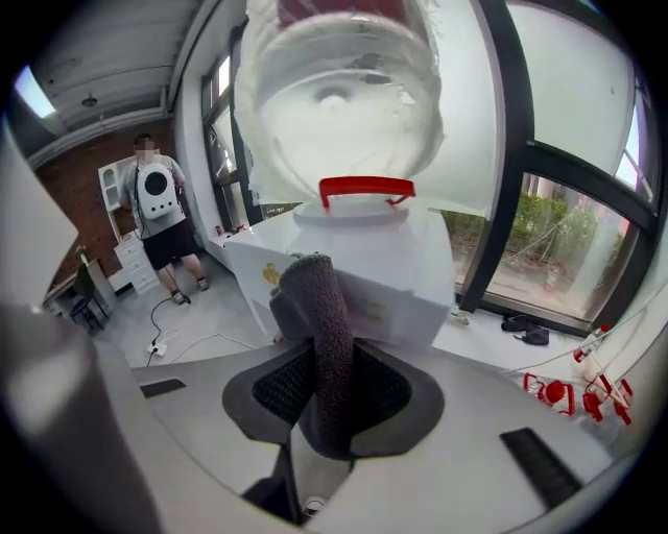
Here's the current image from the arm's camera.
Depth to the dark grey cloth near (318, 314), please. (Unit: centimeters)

9.6 centimeters

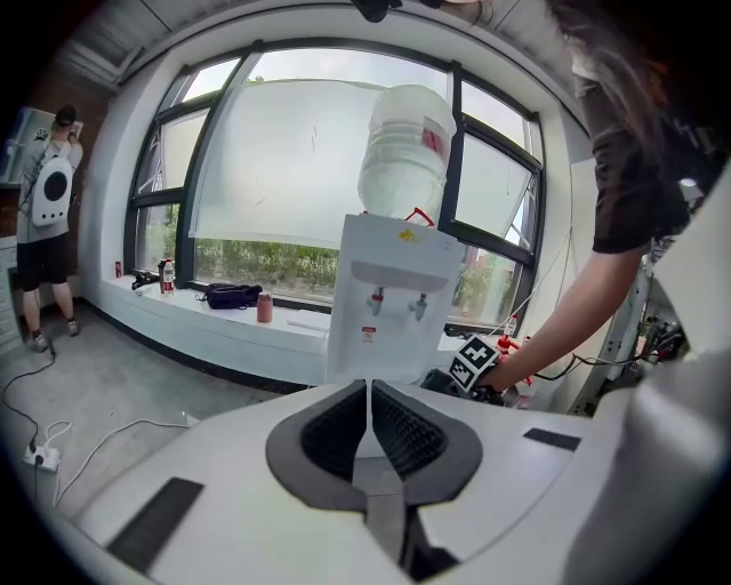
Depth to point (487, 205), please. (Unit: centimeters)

99.0 centimeters

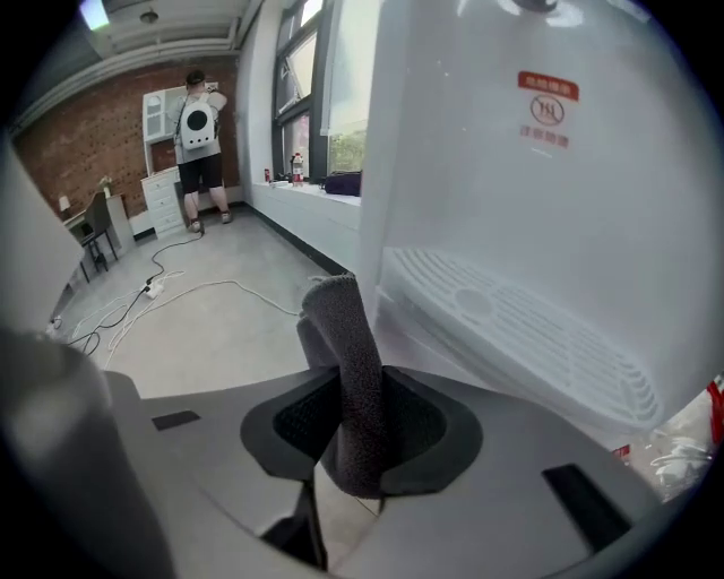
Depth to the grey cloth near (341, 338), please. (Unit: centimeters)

9.7 centimeters

